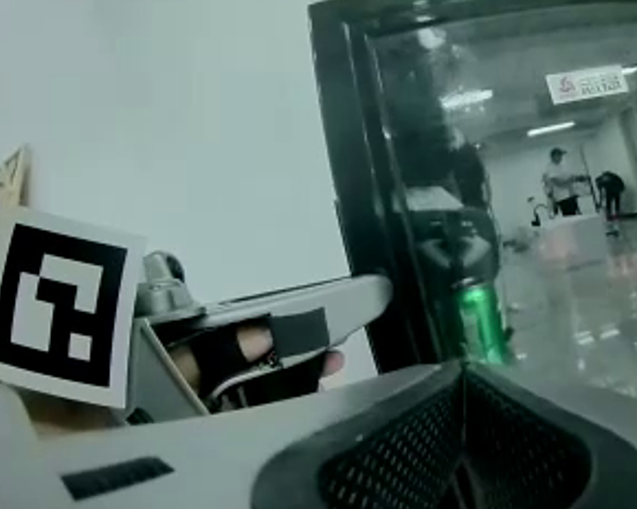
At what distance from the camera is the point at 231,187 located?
1003mm

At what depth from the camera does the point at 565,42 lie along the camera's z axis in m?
0.15

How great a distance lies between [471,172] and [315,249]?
0.74m

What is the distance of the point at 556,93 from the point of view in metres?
0.16

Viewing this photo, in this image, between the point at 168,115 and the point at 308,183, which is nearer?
the point at 308,183

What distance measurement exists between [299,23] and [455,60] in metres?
0.90

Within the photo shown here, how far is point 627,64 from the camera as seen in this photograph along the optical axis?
134 mm

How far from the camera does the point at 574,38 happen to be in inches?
5.83

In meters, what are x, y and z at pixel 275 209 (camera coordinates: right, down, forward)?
(-0.119, -0.120, 0.957)

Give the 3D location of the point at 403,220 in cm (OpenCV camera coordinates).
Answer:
(5.2, -2.1, 20.7)

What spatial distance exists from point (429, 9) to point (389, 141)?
3.97 inches

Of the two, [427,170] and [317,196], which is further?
[317,196]

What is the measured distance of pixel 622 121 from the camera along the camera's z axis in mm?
144

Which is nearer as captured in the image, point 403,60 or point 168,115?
point 403,60

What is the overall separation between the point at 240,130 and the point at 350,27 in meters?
0.83

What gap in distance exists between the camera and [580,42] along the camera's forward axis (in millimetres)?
147

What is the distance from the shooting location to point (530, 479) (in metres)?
0.07
